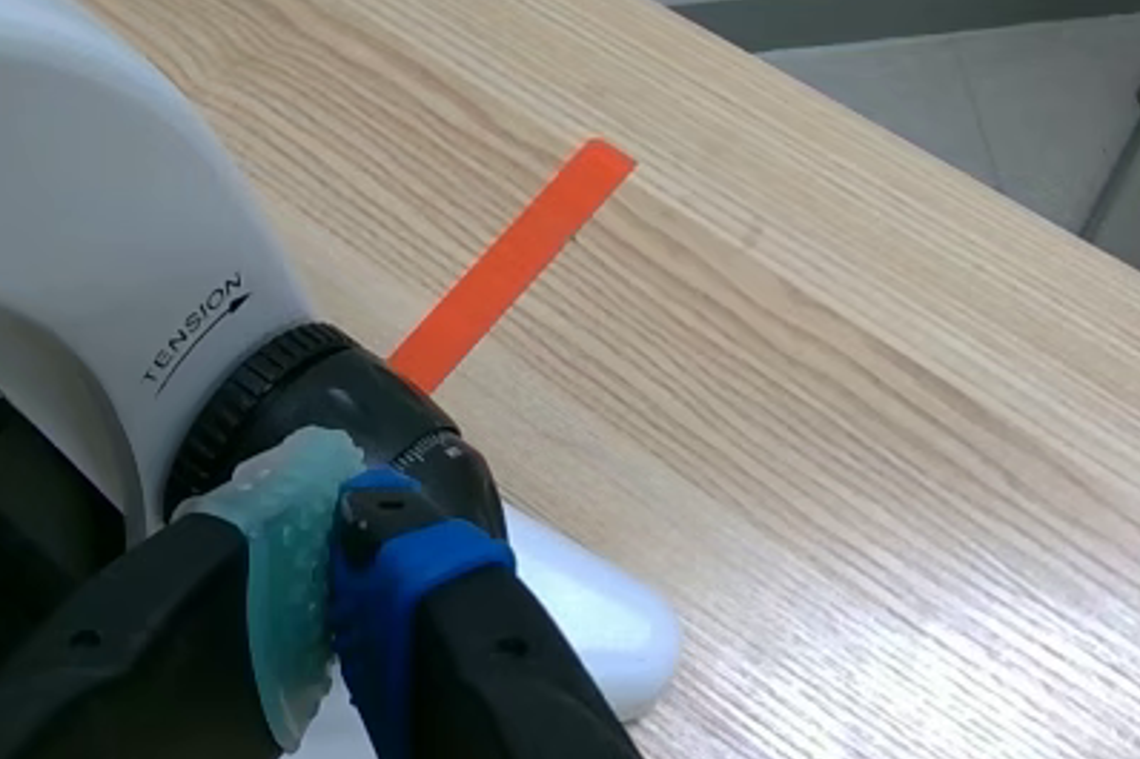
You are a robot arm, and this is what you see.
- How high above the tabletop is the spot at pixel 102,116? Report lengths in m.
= 0.221
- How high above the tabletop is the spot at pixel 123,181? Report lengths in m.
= 0.208
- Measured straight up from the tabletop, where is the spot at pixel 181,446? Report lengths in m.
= 0.145
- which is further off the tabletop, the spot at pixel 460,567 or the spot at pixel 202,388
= spot at pixel 460,567
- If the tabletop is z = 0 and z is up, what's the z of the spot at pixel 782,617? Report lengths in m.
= 0.000
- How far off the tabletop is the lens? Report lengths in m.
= 0.345
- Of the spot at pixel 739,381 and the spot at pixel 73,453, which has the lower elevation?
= spot at pixel 739,381
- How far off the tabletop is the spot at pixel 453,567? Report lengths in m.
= 0.246
